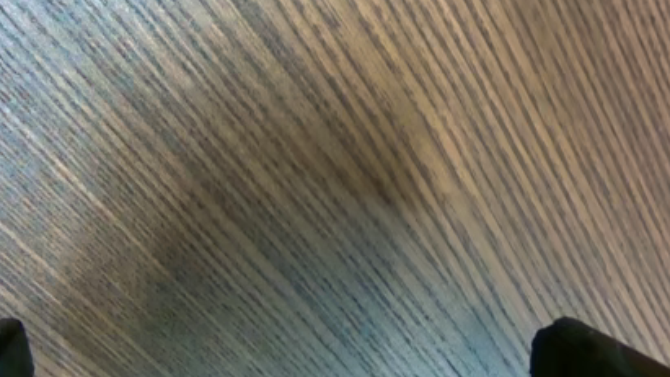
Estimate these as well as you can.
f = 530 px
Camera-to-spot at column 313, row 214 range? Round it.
roughly 11 cm
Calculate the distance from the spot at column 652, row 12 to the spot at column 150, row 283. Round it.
roughly 12 cm
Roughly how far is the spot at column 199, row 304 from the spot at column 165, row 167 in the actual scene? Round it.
roughly 3 cm
